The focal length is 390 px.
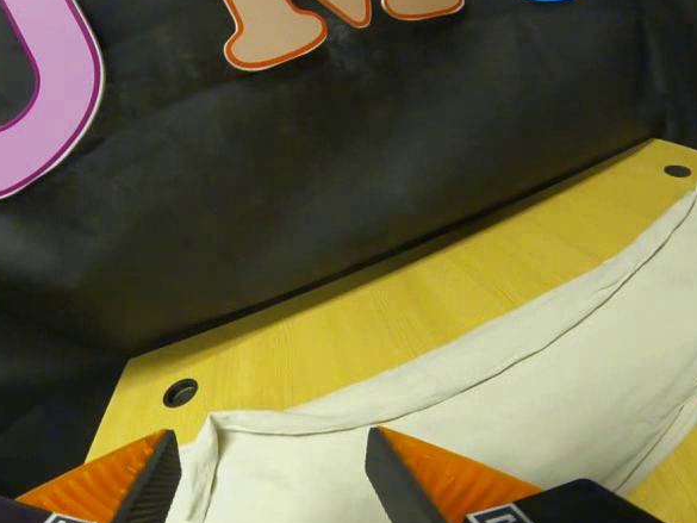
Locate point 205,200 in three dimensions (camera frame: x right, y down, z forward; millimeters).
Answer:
(-140, -70, 355)

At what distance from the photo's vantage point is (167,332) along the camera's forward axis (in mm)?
456

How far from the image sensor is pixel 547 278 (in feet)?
1.16

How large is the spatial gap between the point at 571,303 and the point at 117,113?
43.7 centimetres

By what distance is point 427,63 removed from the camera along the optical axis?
13.64 inches

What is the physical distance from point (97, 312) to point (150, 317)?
70 mm

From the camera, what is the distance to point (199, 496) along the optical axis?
244 mm

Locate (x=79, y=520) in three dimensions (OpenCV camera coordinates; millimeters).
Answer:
(-59, 71, 52)

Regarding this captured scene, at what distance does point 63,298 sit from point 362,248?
0.37 meters

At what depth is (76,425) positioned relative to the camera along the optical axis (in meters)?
0.42

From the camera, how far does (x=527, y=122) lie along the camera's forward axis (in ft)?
1.36

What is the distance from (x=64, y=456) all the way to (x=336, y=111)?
2.211 feet

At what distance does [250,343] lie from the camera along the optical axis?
439 mm

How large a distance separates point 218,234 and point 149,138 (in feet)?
0.45

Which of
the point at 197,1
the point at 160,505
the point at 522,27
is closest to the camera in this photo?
the point at 160,505

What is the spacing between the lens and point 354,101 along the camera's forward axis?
0.35m

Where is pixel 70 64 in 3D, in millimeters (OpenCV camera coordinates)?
(-231, -204, 226)

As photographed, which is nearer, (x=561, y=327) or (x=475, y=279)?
(x=561, y=327)

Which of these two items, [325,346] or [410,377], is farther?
[325,346]

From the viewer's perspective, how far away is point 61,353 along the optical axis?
400 mm

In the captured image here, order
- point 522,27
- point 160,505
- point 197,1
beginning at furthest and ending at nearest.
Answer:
point 522,27 → point 197,1 → point 160,505

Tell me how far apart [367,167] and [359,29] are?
166 millimetres

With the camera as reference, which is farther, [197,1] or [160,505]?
[197,1]
